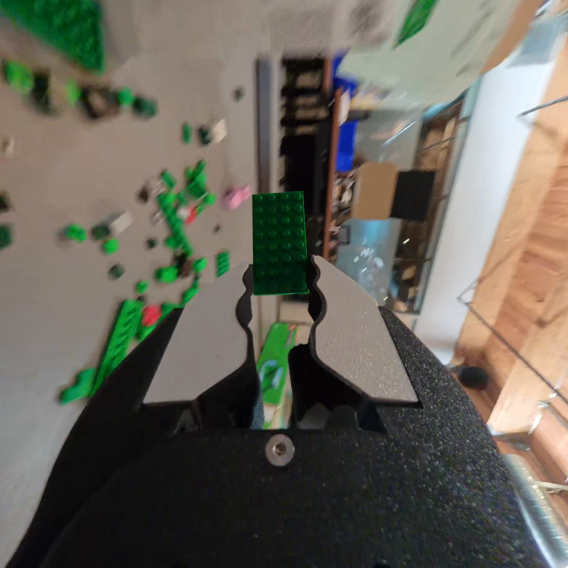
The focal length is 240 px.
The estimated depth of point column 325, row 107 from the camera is 1.60m.
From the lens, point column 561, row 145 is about 2.85m away.
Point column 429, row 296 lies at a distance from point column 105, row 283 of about 4.50m.
